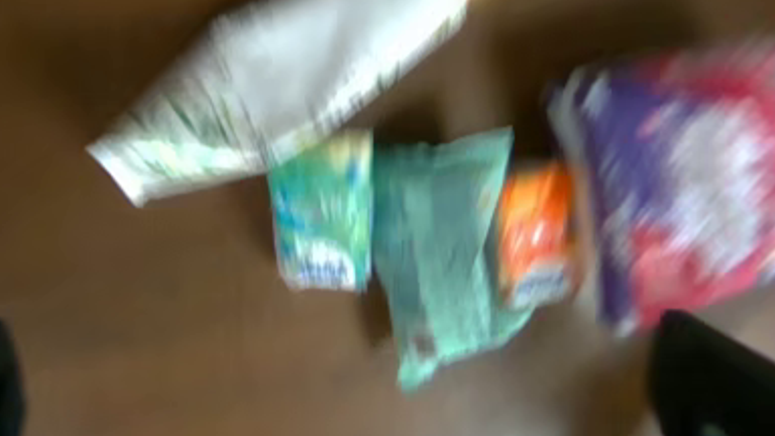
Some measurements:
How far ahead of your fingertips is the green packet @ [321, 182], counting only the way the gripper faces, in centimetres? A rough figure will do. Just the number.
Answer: 20
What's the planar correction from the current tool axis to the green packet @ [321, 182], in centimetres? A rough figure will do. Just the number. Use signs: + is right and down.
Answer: [-1, 9]
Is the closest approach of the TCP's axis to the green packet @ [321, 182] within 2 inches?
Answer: no
